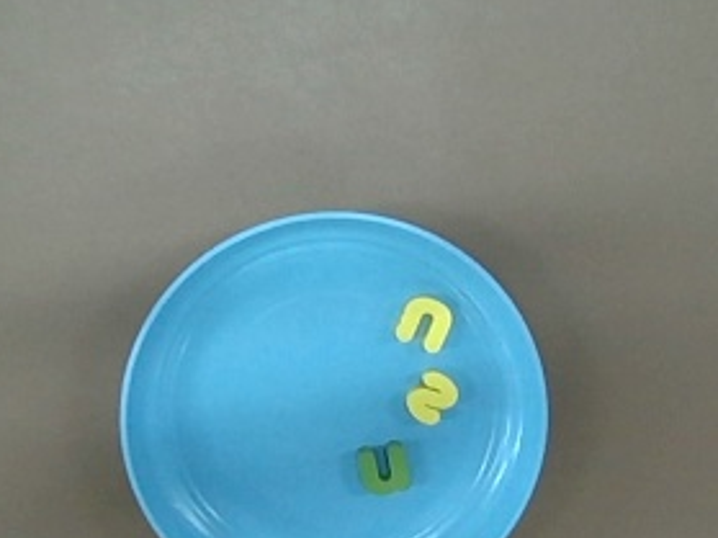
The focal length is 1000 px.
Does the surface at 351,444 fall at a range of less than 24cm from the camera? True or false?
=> False.
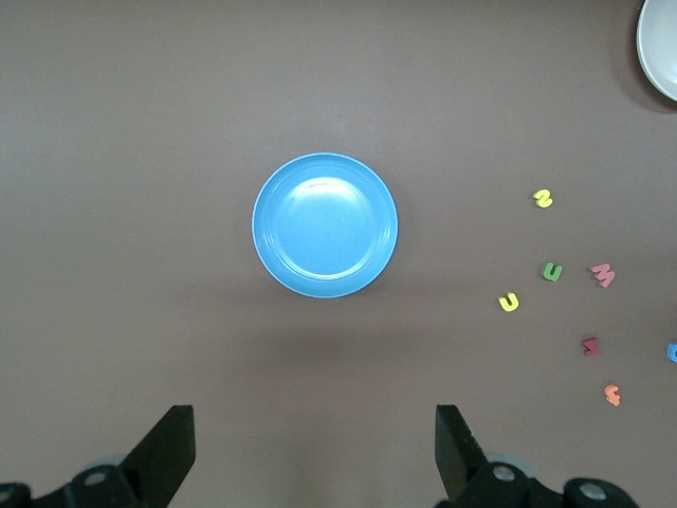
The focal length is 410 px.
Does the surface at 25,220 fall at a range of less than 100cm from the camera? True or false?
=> True.
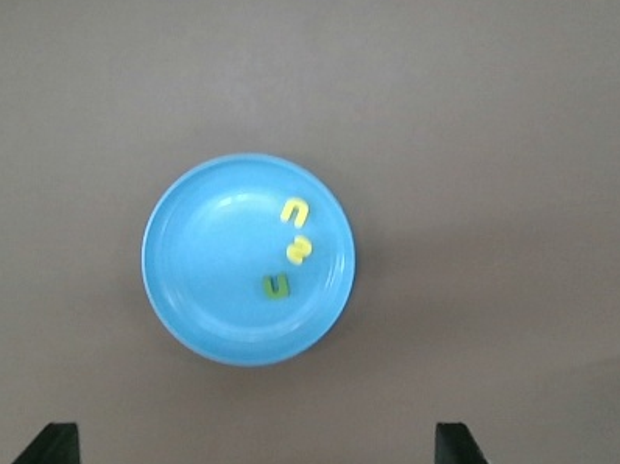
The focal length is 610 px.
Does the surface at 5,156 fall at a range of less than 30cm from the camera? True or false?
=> False.
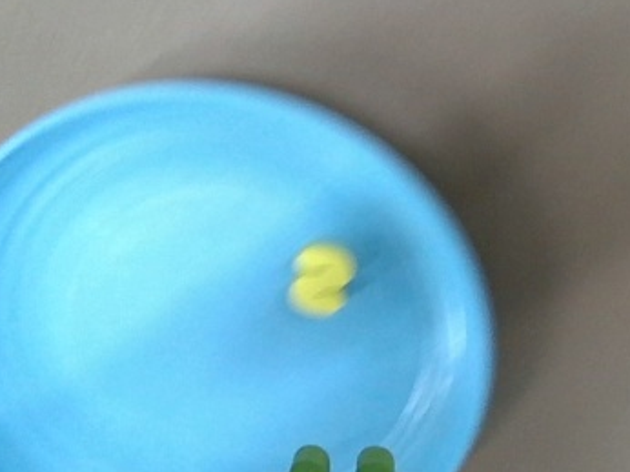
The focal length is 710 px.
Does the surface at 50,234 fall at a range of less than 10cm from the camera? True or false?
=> False.
